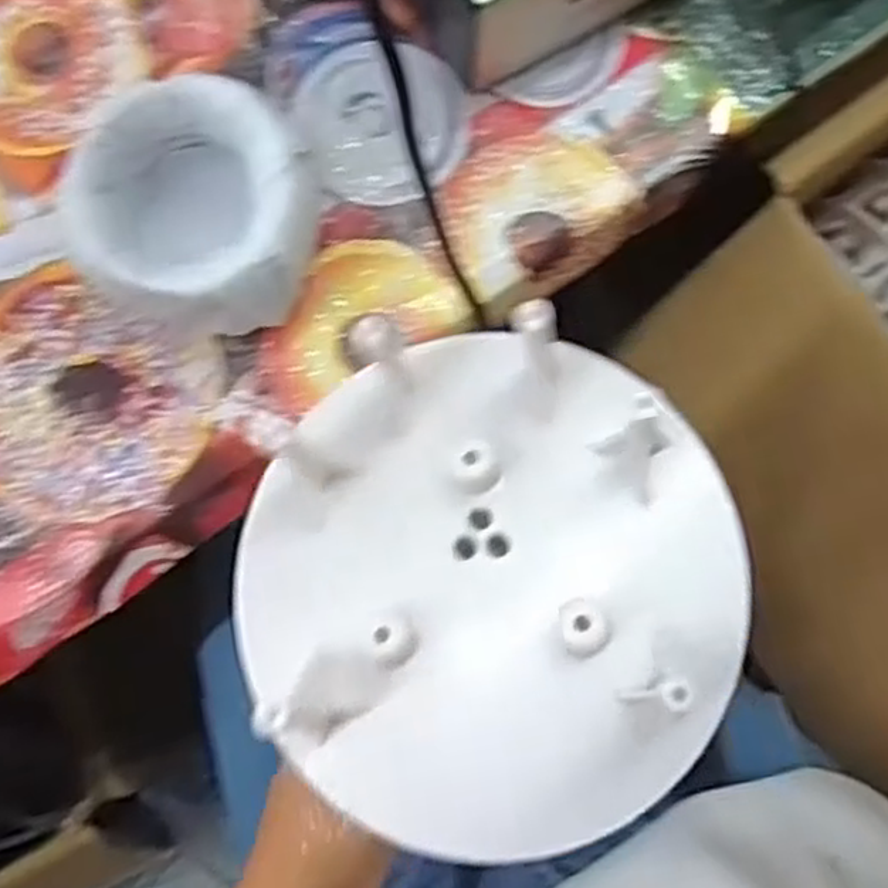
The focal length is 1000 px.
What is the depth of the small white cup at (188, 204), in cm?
39.9
